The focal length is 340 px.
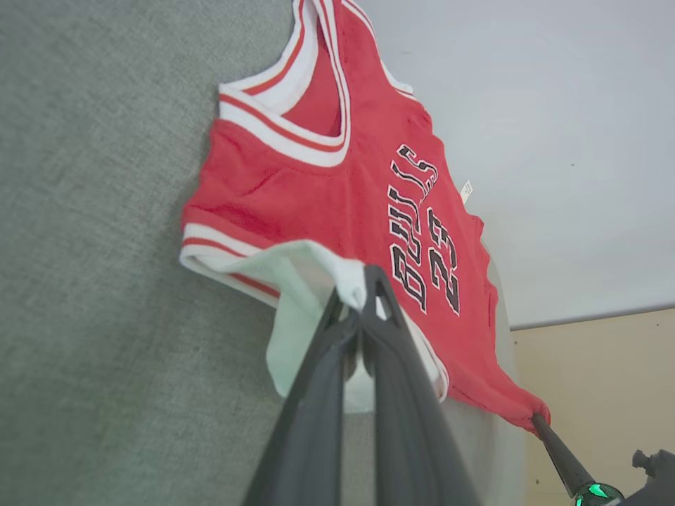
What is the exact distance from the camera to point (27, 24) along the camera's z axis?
4.47 inches

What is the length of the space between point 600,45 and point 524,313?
36.72 inches

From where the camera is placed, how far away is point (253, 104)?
18.2 centimetres

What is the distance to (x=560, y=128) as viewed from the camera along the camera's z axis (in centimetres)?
62.8

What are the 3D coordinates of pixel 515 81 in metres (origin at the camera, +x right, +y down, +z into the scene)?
(0.301, -0.291, 0.566)

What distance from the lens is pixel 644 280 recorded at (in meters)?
0.997

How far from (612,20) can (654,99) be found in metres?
0.185

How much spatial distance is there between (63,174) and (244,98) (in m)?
0.093

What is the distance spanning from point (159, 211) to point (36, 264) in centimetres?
4.3

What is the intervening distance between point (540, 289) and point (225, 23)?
117.0 cm

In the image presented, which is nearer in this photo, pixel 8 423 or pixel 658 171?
pixel 8 423

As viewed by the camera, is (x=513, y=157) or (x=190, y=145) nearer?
(x=190, y=145)

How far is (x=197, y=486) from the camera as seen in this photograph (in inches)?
5.12

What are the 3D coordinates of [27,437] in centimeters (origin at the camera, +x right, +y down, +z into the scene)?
(-8.9, 5.3, 9.6)

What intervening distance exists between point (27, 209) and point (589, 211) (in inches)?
38.84

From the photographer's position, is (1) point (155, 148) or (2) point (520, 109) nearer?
(1) point (155, 148)

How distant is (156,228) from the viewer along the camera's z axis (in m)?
0.135

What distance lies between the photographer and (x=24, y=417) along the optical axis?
0.316ft

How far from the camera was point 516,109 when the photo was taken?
0.605m

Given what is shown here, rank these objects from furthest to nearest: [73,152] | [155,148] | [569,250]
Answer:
[569,250], [155,148], [73,152]

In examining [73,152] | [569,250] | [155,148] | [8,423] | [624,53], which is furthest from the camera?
[569,250]

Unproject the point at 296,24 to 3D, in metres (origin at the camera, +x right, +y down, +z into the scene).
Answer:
(-0.028, -0.161, 0.245)

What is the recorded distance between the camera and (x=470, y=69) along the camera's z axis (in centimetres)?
55.6
